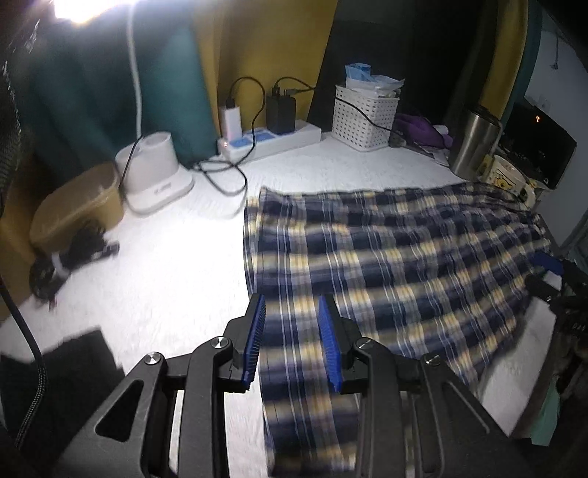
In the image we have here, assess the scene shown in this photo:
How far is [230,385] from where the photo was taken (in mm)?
66

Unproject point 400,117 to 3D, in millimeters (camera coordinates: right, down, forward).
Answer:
(265, -308, 436)

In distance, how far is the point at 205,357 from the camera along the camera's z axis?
69mm

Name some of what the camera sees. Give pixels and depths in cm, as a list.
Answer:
- white textured bedcover (165,265): 21.3 cm
- plaid pants (386,265): 21.0 cm

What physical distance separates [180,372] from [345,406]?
124 mm

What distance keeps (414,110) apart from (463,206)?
1.332 ft

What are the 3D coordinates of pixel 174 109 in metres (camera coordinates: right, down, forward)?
(-0.161, -0.186, 0.238)

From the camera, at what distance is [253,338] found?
83mm

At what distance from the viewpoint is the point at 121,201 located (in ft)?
0.815

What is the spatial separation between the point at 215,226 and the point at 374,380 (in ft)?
0.772

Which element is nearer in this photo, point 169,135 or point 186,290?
point 186,290

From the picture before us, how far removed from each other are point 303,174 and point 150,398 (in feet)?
1.073

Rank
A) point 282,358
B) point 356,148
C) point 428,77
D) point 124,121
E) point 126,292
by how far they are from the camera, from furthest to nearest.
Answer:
point 428,77, point 356,148, point 124,121, point 126,292, point 282,358

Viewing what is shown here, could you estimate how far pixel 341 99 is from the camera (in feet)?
1.120

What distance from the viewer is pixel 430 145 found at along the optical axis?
0.415 meters

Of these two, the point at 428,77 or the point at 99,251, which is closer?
the point at 99,251

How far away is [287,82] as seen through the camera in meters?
0.319

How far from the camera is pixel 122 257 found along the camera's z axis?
0.211 m
